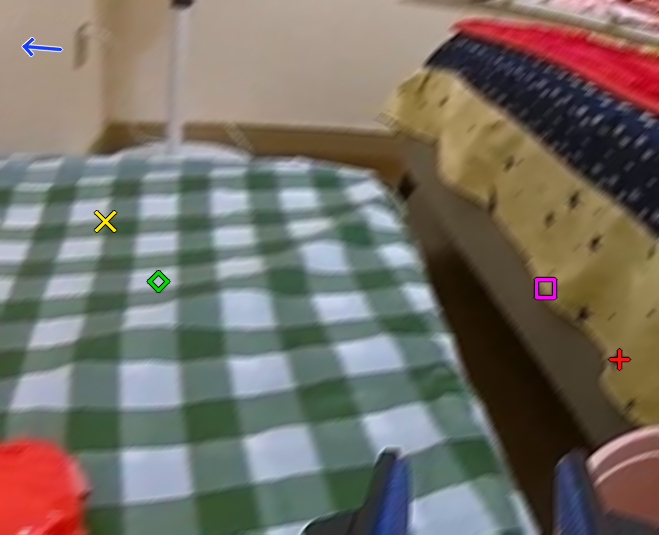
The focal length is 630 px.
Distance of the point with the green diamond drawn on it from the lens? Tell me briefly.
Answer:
Around 411 mm.
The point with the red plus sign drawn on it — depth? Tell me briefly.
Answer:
503 mm.
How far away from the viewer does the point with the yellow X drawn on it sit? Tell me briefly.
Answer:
Around 485 mm.
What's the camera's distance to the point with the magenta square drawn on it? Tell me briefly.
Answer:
657 mm or so.
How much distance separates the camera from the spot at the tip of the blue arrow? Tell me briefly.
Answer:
Looks like 864 mm.
